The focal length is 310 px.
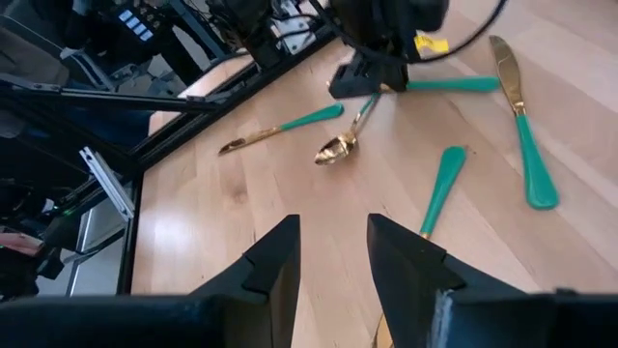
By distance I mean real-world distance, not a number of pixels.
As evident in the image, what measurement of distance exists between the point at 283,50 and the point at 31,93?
40.4 cm

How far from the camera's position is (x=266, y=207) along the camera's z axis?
423 mm

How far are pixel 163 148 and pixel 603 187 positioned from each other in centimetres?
64.6

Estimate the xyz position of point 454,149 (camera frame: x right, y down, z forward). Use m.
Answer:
(0.153, -0.025, 0.327)

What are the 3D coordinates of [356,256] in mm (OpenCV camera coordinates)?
(51, 86, 324)

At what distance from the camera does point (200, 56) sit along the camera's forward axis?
6.228 ft

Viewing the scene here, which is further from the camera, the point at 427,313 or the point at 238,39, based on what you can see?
the point at 238,39

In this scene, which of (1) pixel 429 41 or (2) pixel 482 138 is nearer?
(2) pixel 482 138

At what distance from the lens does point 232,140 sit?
1.789ft

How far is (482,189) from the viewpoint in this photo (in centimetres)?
29.5

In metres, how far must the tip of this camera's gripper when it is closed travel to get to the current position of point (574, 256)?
0.235

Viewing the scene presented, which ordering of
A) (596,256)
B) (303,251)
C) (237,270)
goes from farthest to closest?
(303,251) > (596,256) > (237,270)

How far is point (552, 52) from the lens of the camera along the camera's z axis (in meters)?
0.329

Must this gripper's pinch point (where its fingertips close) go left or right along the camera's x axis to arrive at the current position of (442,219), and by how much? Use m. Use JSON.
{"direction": "right", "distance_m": 0.119}

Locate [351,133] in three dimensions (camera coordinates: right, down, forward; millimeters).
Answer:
(56, -51, 406)

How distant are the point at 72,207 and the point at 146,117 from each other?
0.251 meters

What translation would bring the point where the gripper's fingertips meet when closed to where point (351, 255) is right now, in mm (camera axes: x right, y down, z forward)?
(35, 67, 219)

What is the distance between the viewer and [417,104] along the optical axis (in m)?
0.384

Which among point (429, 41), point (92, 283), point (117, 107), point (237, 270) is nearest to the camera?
point (237, 270)

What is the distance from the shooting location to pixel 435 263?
6.9 centimetres

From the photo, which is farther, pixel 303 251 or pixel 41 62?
pixel 41 62

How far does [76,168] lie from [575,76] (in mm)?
784

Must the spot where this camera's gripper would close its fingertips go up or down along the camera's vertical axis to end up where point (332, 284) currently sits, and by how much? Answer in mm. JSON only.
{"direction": "down", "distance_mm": 95}

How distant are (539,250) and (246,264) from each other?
273 millimetres

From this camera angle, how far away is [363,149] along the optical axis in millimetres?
390

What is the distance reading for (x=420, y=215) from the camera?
31.2cm

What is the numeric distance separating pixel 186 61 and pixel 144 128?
137.0 cm
